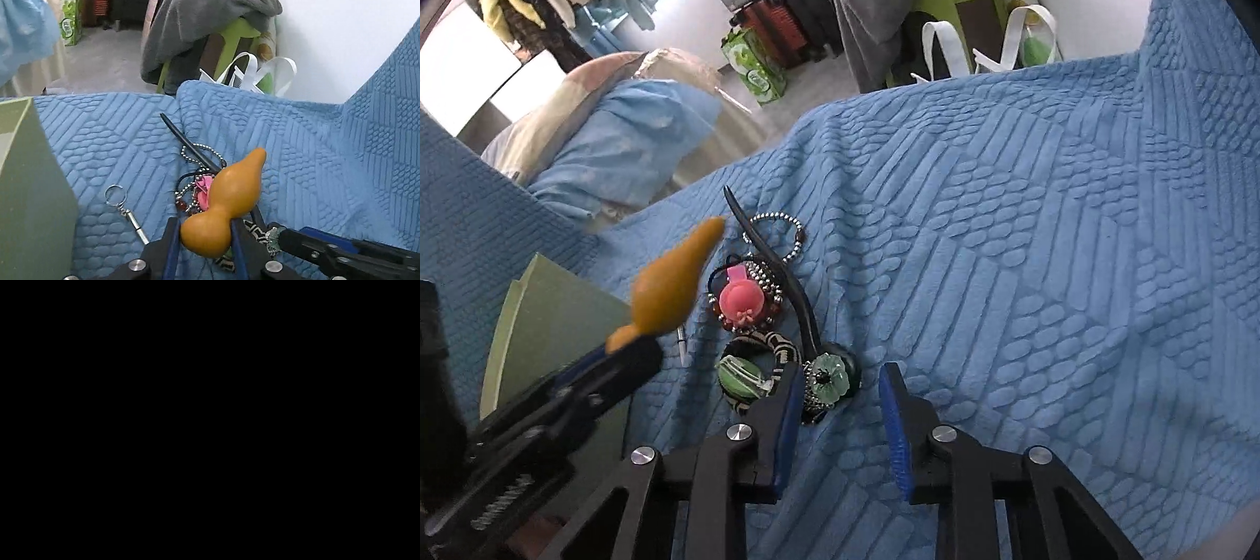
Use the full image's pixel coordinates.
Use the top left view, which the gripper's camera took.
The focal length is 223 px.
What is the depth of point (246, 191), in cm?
12.0
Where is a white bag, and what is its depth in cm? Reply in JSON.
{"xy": [254, 73], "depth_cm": 42.8}
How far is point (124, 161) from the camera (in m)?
0.198
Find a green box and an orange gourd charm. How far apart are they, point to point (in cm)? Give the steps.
Green box: at (27, 211), depth ≈ 7.2 cm
Orange gourd charm: at (225, 199), depth ≈ 11.9 cm
Gap in the image plane ≈ 8.8 cm
Depth gap = 11.9 - 7.2 = 4.7 cm
Straight-line distance = sqrt(gap in the image plane^2 + depth gap^2) = sqrt(8.8^2 + 4.7^2) = 10.0 cm
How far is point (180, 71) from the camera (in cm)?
78.0
